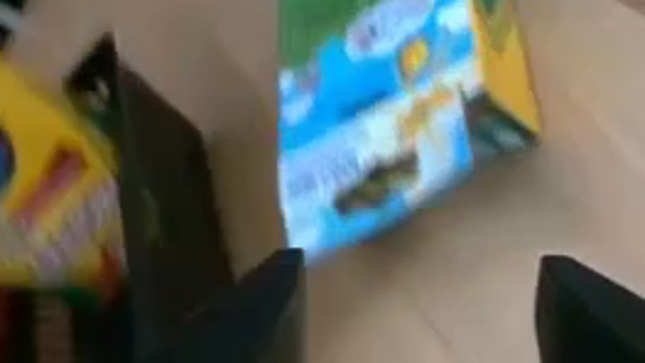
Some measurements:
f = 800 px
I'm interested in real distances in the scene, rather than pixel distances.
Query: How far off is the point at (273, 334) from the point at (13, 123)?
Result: About 20.8 centimetres.
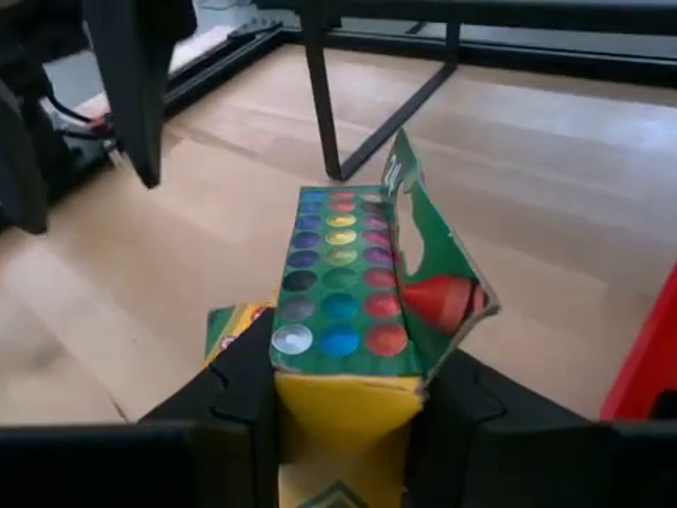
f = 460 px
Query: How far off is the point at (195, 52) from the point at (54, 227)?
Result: About 34.4 centimetres.
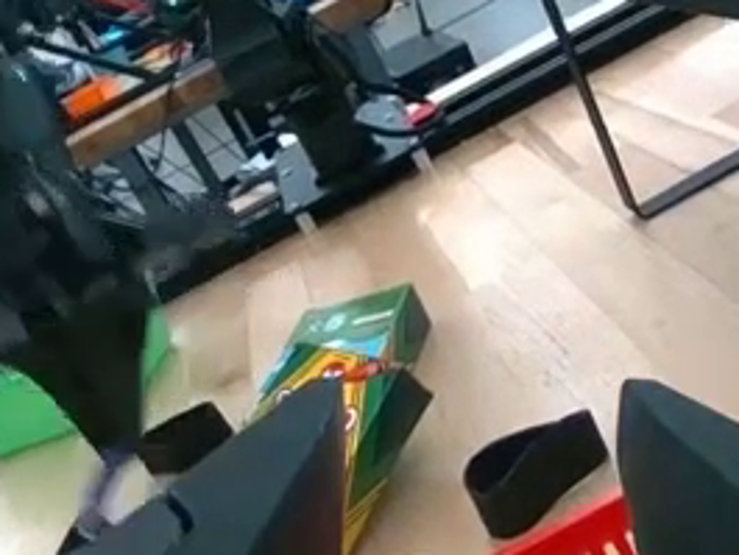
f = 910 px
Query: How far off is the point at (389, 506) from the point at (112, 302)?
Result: About 16.3 centimetres.
